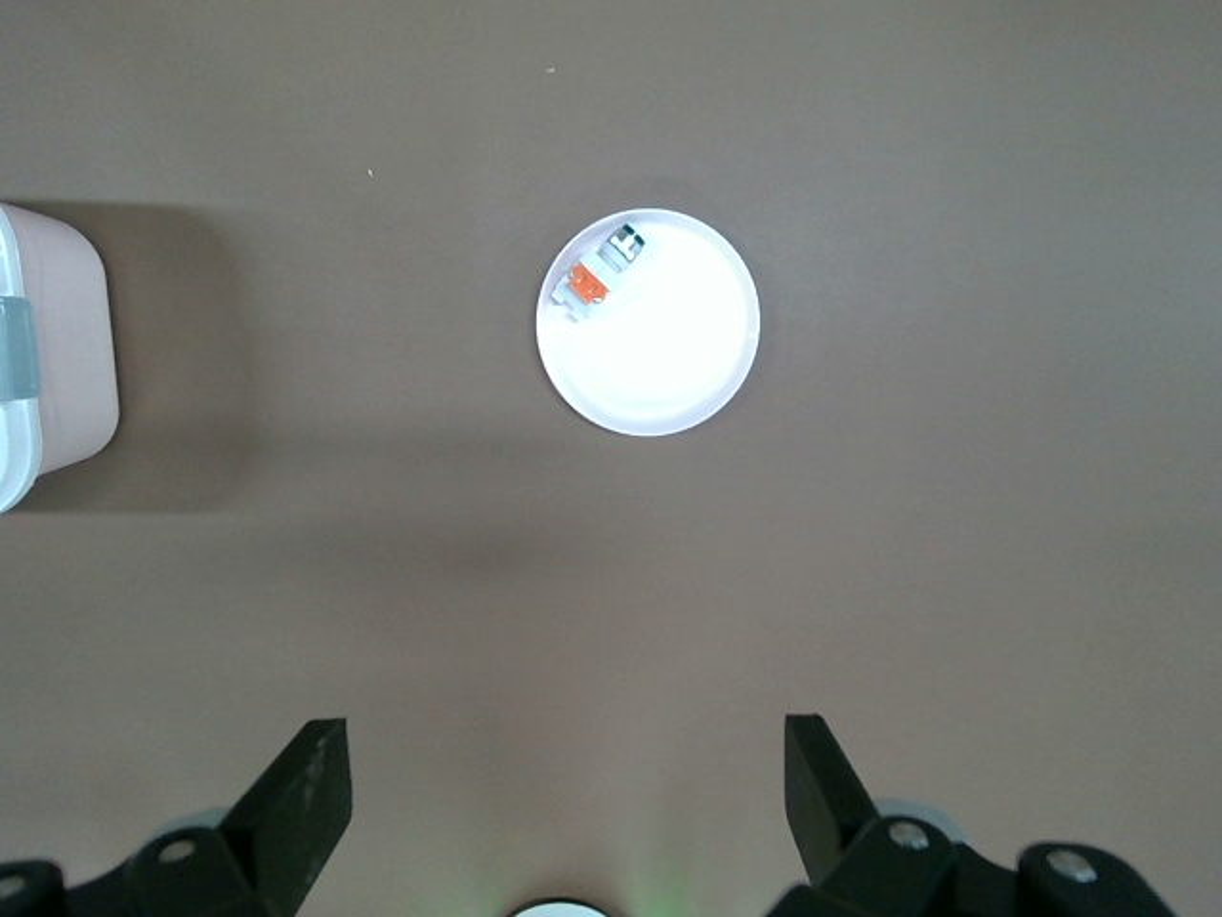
What is the depth value of the white plate?
[A] 62.2 cm [B] 38.6 cm
[A]
Let's figure out how wide the white plate is.
[A] 18.4 cm [B] 8.3 cm [C] 12.3 cm
[A]
